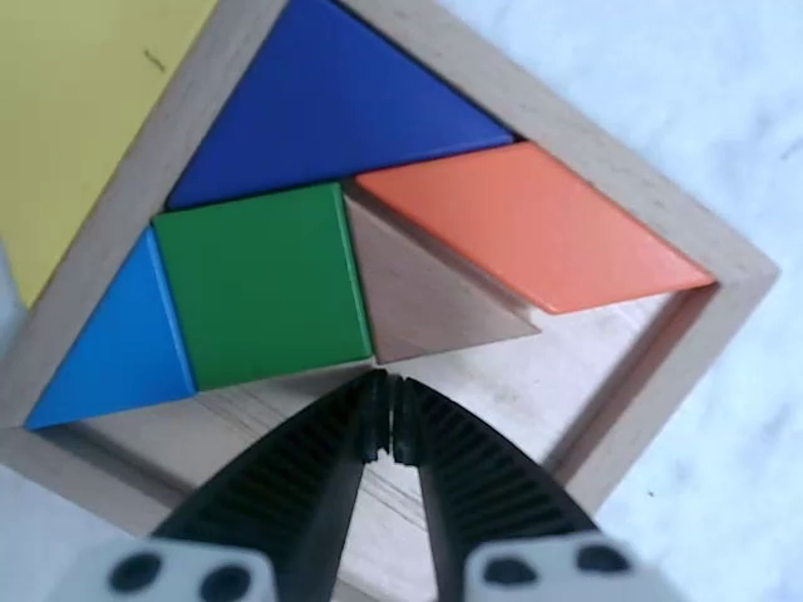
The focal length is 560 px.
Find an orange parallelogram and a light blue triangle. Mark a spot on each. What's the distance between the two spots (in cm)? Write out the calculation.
Orange parallelogram: at (527, 226), depth ≈ 11.3 cm
Light blue triangle: at (119, 345), depth ≈ 11.1 cm
Gap across the image ≈ 8.4 cm
Depth gap = 11.3 − 11.1 = 0.2 cm
Total distance = √(gap across the image² + depth gap²) = √(8.4² + 0.2²) = 8.4 cm
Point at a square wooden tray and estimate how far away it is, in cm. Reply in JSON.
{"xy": [665, 378], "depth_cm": 12.2}
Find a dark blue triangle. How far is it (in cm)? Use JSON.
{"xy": [315, 113], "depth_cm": 10.7}
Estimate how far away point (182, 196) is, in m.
0.108
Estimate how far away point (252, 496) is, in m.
0.086
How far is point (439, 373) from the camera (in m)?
0.125
